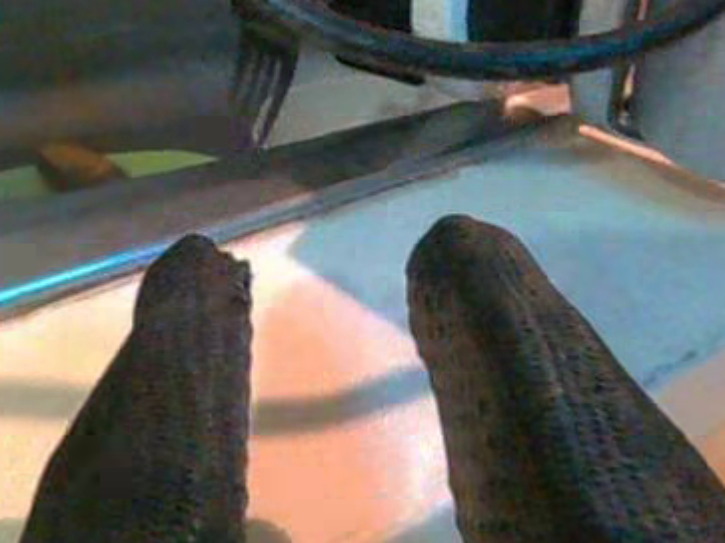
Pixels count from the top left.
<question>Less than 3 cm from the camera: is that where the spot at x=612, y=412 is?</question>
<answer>no</answer>
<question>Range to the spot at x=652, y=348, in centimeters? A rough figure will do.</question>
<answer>about 15 cm</answer>
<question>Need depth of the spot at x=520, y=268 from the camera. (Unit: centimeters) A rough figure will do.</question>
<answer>about 9 cm</answer>
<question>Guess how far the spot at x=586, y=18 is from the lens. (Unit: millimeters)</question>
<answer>about 169 mm</answer>
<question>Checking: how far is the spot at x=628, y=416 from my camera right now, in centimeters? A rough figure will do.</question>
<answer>about 7 cm</answer>
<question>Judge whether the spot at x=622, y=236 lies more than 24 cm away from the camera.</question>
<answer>no</answer>
